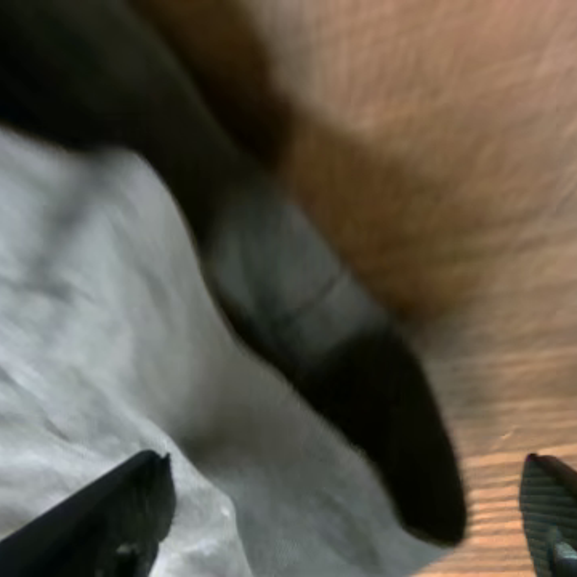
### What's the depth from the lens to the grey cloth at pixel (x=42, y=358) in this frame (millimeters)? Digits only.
110

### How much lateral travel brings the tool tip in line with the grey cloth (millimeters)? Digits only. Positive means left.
65

